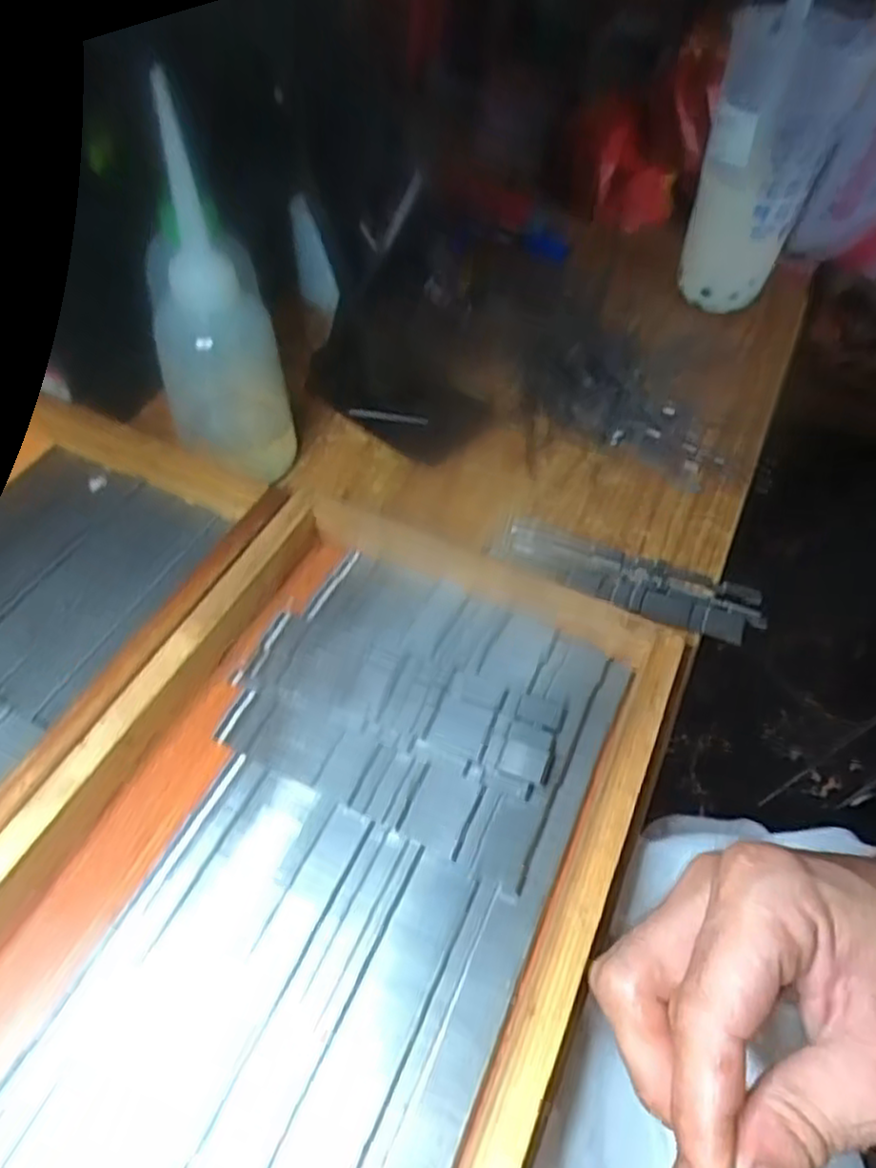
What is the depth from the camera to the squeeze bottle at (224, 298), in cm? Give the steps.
Opposite edges: (155, 63), (242, 472)
True size across the view: about 20.1 cm
Size in the image = sqrt((242 - 155)^2 + (472 - 63)^2) = 418 px
Focal length: about 720 px
Distance from the camera = focal length * true size / size in the image = 720 * 20.1 / 418 = 34.6 cm
